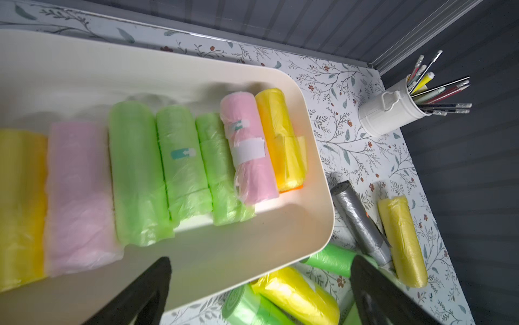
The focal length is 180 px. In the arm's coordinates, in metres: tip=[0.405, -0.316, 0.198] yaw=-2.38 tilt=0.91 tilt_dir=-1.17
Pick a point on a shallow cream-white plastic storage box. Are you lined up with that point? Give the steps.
Shallow cream-white plastic storage box: at (252, 242)
Where the gripper would land if lowered straight down: (206, 247)
Offset right in the picture ≈ 0.063 m
Offset up in the picture ≈ 0.005 m
Picture right, in the arm's axes = (cos(yaw), sin(yaw)) = (cos(-2.38), sin(-2.38)) = (-0.724, -0.690)
Picture up, in the arm's axes = (-sin(yaw), cos(yaw)) = (0.690, -0.724)
Move = offset right × picture right + offset up × picture up = 0.063 × (-0.724, -0.690) + 0.005 × (0.690, -0.724) = (-0.042, -0.047) m
Goal = tip + move = (0.405, -0.316) + (-0.042, -0.047) = (0.363, -0.363) m
Distance to move = √((-0.042)² + (-0.047)²) = 0.063 m
Lined up (within 0.02 m)? 0.063 ≥ 0.02, so no
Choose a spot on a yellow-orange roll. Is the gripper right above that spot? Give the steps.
Yellow-orange roll: at (280, 135)
Where the gripper would land if lowered straight down: (206, 247)
Offset right in the picture ≈ 0.070 m
Offset up in the picture ≈ 0.130 m
Picture right, in the arm's axes = (cos(yaw), sin(yaw)) = (cos(-2.38), sin(-2.38)) = (-0.724, -0.690)
Picture up, in the arm's axes = (-sin(yaw), cos(yaw)) = (0.690, -0.724)
Move = offset right × picture right + offset up × picture up = 0.070 × (-0.724, -0.690) + 0.130 × (0.690, -0.724) = (0.039, -0.142) m
Goal = tip + move = (0.405, -0.316) + (0.039, -0.142) = (0.444, -0.458) m
Distance to move = √(0.039² + (-0.142)²) = 0.147 m
Lined up (within 0.02 m)? 0.147 ≥ 0.02, so no
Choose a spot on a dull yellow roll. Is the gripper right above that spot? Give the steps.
Dull yellow roll: at (402, 242)
Where the gripper would land if lowered straight down: (206, 247)
Offset right in the picture ≈ 0.369 m
Offset up in the picture ≈ 0.000 m
Picture right, in the arm's axes = (cos(yaw), sin(yaw)) = (cos(-2.38), sin(-2.38)) = (-0.724, -0.690)
Picture up, in the arm's axes = (-sin(yaw), cos(yaw)) = (0.690, -0.724)
Move = offset right × picture right + offset up × picture up = 0.369 × (-0.724, -0.690) + 0.000 × (0.690, -0.724) = (-0.267, -0.255) m
Goal = tip + move = (0.405, -0.316) + (-0.267, -0.255) = (0.138, -0.571) m
Distance to move = √((-0.267)² + (-0.255)²) = 0.369 m
Lined up (within 0.02 m)? 0.369 ≥ 0.02, so no
